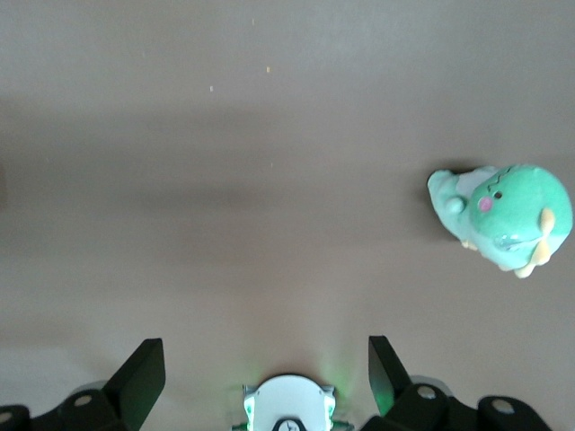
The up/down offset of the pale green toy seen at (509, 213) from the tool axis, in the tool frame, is 4 centimeters up.
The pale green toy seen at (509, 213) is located 34 centimeters from the end effector's fingertips.
